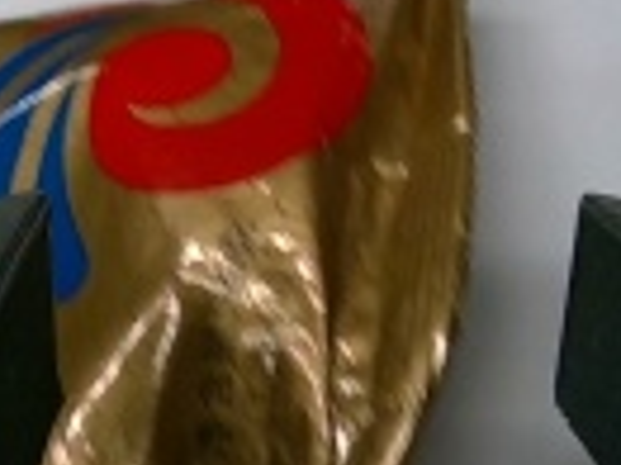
In the real scene, the surface at [154, 329] and the surface at [229, 102] are separated by 3 cm, point to point.
The distance from the surface at [40, 182] to the surface at [305, 139] is 3 cm.
The distance between the lens and the surface at [571, 367] is 11 cm.
The camera's distance to the surface at [40, 182] comes out to 13 cm.
The camera is separated from the surface at [357, 353] by 11 cm.
The camera sees the surface at [305, 139] at a depth of 12 cm.
